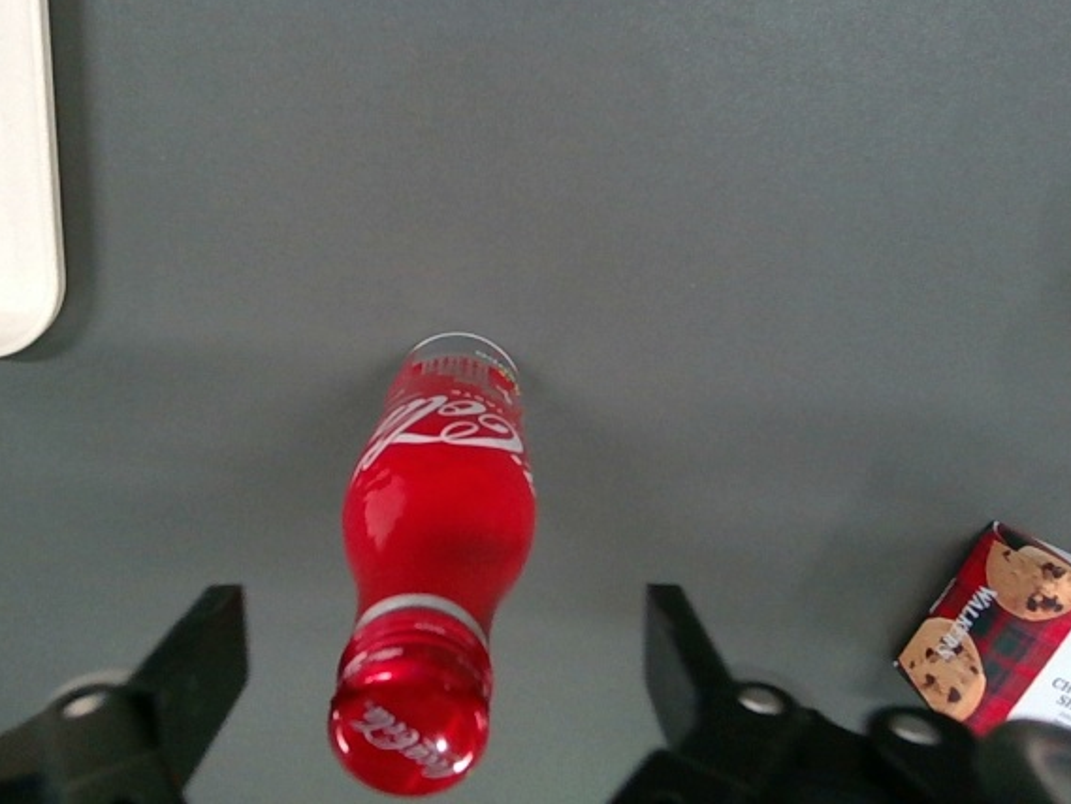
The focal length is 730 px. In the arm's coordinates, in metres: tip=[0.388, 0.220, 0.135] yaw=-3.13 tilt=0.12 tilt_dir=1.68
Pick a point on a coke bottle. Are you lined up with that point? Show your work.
Coke bottle: at (439, 501)
Where the gripper would land: (437, 602)
Error right in the image: about 0.000 m
Error up in the image: about 0.014 m
Image right, in the arm's axes = (cos(yaw), sin(yaw)) = (cos(-3.13), sin(-3.13)) = (-1.000, -0.012)
Image up, in the arm's axes = (-sin(yaw), cos(yaw)) = (0.012, -1.000)
Move = error right * image right + error up * image up = 0.000 * (-1.000, -0.012) + 0.014 * (0.012, -1.000) = (0.000, -0.014) m
New position = tip + move = (0.388, 0.220) + (0.000, -0.014) = (0.388, 0.206) m
Length of the move = sqrt(0.000^2 + (-0.014)^2) = 0.014 m
Lined up (within 0.02 m)? 0.014 < 0.02, so yes
